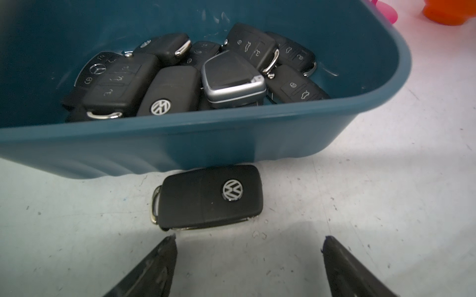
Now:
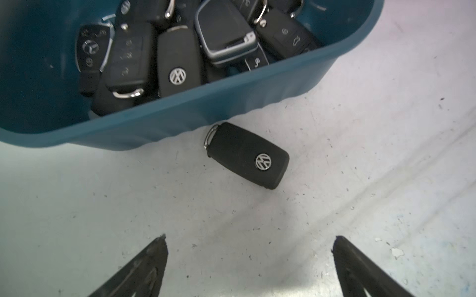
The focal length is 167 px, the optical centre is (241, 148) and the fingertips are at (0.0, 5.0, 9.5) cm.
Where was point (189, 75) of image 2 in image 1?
[173, 108]
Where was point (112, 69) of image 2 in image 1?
[96, 88]
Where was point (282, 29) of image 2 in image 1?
[290, 83]
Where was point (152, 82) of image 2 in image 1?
[134, 108]
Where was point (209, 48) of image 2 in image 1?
[210, 86]
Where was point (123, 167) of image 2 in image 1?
[69, 194]
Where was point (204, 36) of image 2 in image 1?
[207, 76]
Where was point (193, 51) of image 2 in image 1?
[188, 87]
